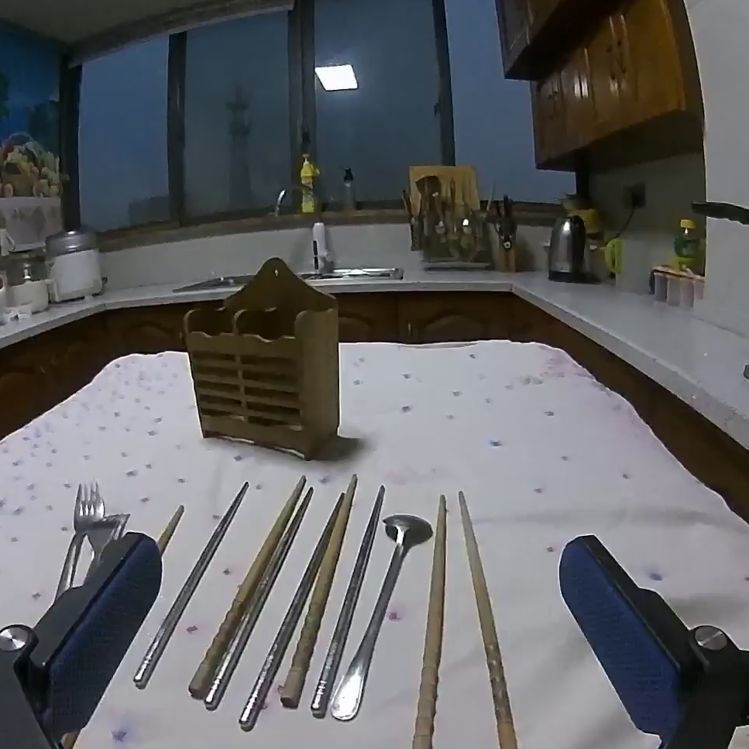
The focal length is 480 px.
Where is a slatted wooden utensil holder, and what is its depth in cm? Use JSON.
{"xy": [264, 354], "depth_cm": 43.9}
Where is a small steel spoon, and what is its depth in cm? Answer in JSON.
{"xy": [407, 529], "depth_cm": 33.5}
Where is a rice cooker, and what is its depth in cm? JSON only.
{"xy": [75, 277], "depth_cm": 169.1}
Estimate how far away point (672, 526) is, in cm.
29.6
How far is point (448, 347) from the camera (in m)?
0.79
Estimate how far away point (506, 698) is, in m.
0.19
